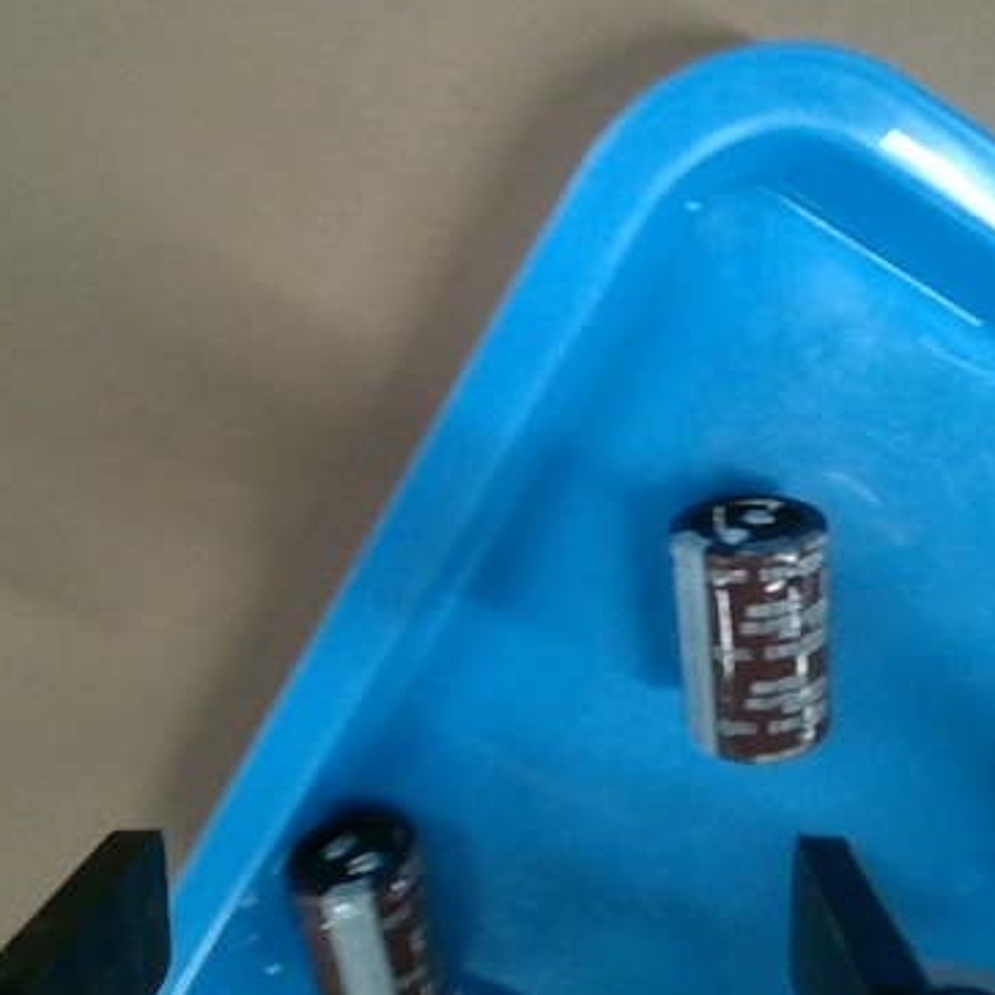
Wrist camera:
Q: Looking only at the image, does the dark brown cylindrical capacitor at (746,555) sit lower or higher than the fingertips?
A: Higher
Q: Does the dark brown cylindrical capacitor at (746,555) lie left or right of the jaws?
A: Right
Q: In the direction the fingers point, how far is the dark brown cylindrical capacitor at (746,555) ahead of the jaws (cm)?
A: 3.1 centimetres
